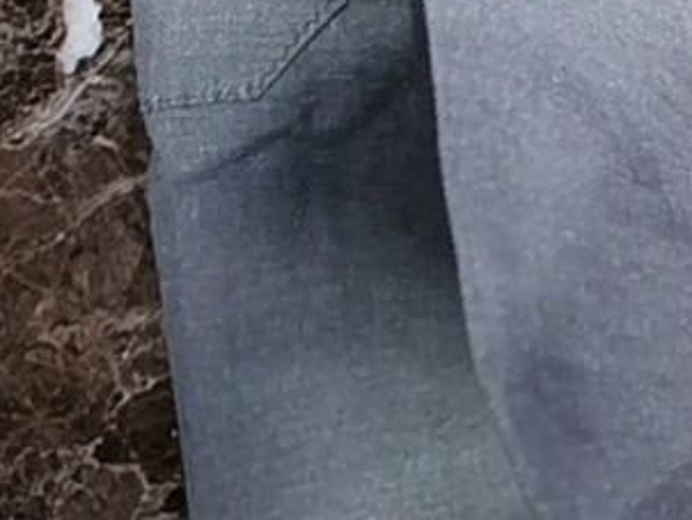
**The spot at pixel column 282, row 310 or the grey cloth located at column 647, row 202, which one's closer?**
The spot at pixel column 282, row 310 is closest.

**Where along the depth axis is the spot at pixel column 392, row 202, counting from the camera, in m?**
About 0.129 meters.

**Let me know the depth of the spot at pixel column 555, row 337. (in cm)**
I'd say 14.1 centimeters.

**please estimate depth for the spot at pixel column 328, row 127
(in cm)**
Looks like 12.4 centimeters.

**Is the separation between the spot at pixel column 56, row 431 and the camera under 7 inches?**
Yes.

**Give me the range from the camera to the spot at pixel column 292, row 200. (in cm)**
Depth: 12.2 centimeters.

